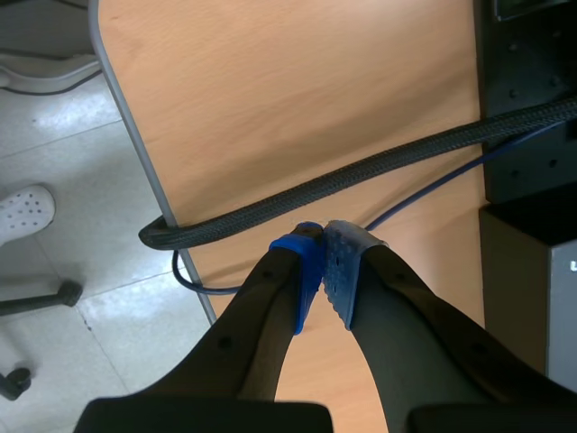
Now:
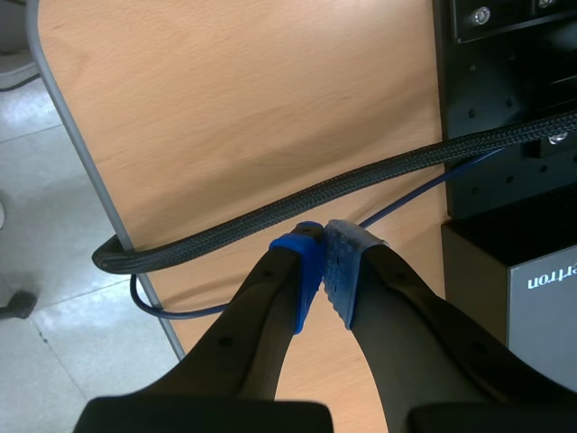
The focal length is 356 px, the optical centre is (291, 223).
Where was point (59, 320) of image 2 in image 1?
[102, 310]
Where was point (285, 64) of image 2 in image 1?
[323, 47]
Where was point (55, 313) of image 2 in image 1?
[98, 303]
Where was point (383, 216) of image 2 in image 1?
[417, 200]
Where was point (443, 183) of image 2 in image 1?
[480, 165]
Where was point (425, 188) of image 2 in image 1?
[462, 171]
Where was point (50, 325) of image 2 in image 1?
[94, 314]
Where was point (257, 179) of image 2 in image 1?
[294, 159]
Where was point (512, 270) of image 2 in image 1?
[553, 250]
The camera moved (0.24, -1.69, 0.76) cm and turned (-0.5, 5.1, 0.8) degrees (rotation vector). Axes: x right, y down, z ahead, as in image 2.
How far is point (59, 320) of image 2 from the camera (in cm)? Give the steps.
In image 1: (102, 310)
Lens distortion: small
Without the rotation = (102, 310) rotated by (0.5, -5.1, -0.8) degrees = (61, 314)
Parallax in y = 314 - 320 = -6 px, too small to triangulate
Depth ≈ 103.8 cm
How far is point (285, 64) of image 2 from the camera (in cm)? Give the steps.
In image 1: (323, 47)
Lens distortion: small
Without the rotation = (323, 47) rotated by (0.5, -5.1, -0.8) degrees = (289, 44)
Parallax in y = 44 - 64 = -20 px
Pixels from centre = 44 - 223 = -179 px
Depth = (focal length * move down - pixels from centre * move ahead) / parallax = (356 * (-1.69) - (-179) * 0.76) / (-20) = (-601.64 - (-136.04)) / (-20) = -465.6 / (-20) = 23.3 cm
